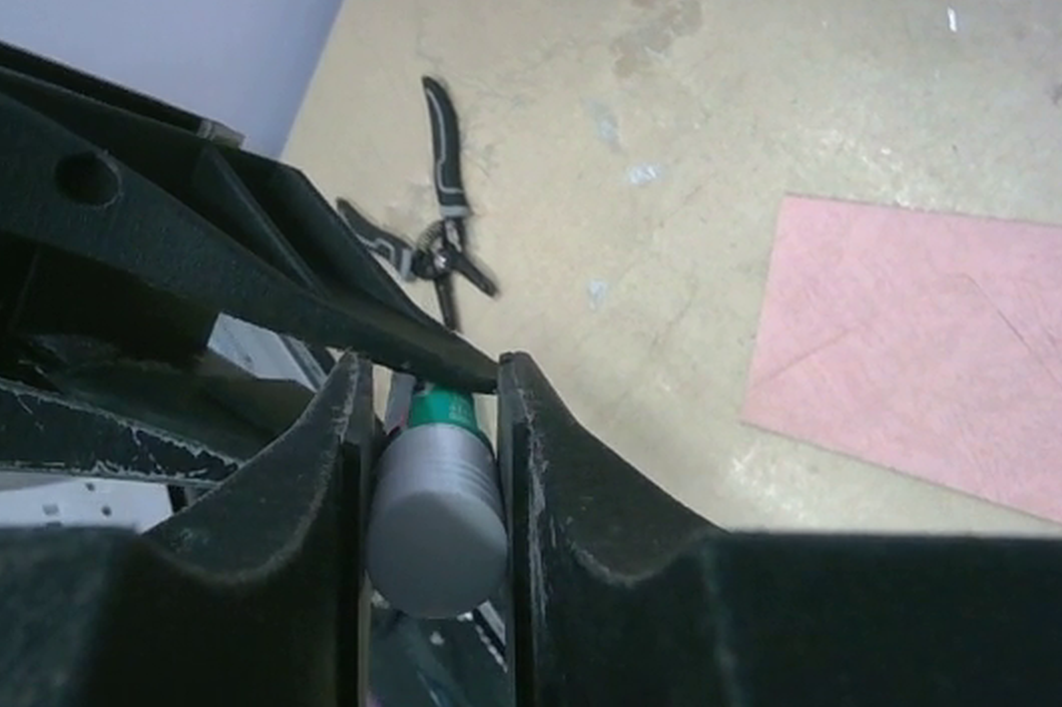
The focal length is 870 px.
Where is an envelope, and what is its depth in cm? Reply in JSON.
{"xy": [984, 355], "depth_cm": 34.5}
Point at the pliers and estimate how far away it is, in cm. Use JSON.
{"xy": [429, 257], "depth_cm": 58.2}
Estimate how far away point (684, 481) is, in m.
0.44
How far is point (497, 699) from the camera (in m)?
0.05
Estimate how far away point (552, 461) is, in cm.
9.9
